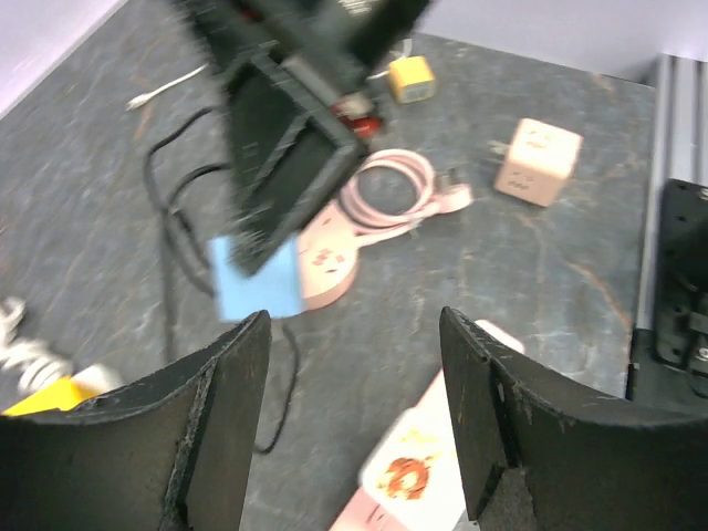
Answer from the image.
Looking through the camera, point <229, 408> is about 4 inches away.
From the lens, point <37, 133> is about 19 inches away.
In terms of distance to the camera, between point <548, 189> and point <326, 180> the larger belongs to point <548, 189>.
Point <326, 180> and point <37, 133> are 19 inches apart.
